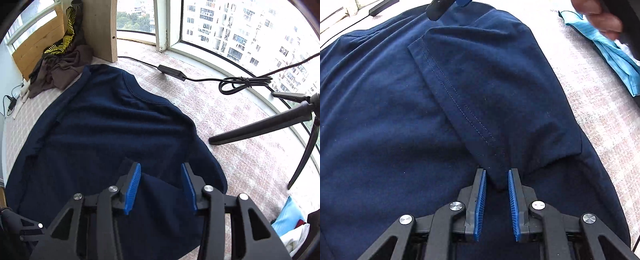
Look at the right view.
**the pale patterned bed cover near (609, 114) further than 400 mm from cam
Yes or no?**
no

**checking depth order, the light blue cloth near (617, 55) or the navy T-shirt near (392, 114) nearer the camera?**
the navy T-shirt

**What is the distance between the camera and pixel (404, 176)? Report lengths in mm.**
~129 mm

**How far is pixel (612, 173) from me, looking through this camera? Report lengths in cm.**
~13.3 cm

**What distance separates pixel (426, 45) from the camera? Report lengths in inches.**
~6.9 in

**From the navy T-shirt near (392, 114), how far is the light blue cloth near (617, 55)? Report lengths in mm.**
~321 mm

